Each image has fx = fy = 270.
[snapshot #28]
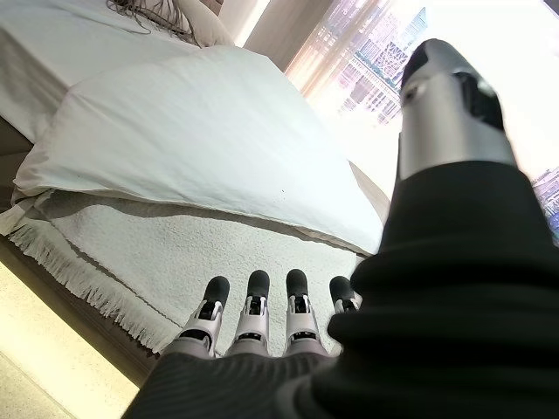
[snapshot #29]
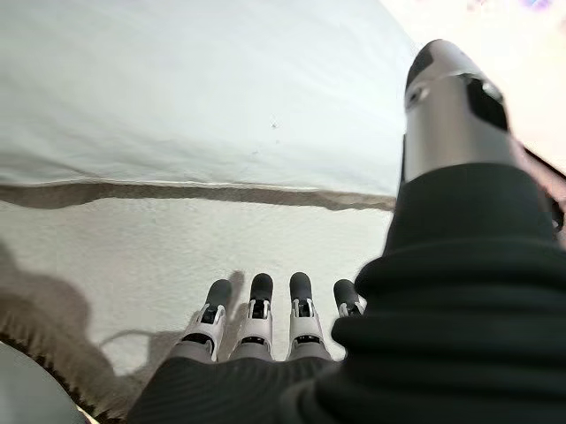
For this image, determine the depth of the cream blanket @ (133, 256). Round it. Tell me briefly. About 31 cm.
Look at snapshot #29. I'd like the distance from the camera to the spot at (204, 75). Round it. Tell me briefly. Close to 35 cm.
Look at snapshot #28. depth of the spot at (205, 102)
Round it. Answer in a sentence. The depth is 71 cm.
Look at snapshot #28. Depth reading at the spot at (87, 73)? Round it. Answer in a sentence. That's 63 cm.
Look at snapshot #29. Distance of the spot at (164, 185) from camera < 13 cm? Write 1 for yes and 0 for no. 0
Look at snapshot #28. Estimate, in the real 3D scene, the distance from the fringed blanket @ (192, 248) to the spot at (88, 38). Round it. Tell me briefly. Straight line: 68 cm.
